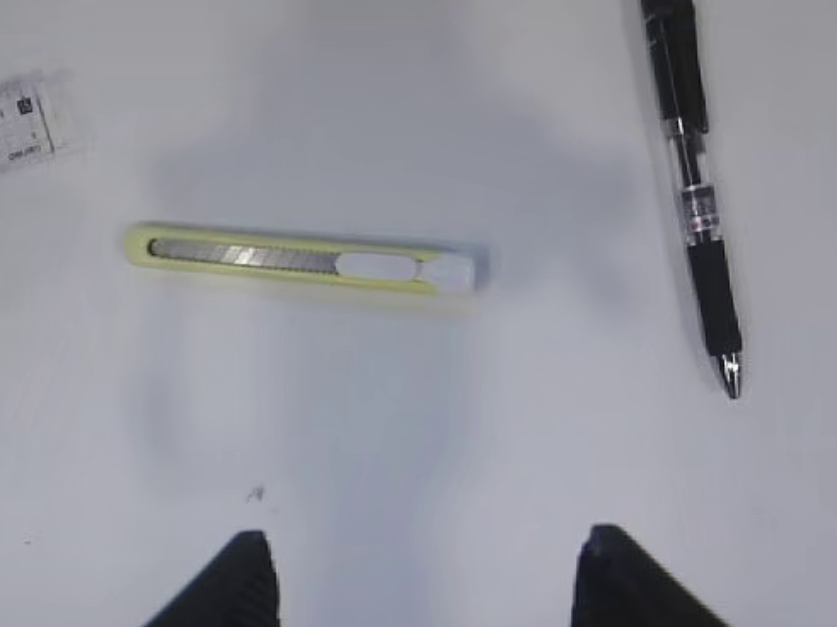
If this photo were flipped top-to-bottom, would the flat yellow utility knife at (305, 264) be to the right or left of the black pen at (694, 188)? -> Left.
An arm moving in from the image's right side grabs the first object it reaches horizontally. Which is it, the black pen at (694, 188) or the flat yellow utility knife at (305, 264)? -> The black pen.
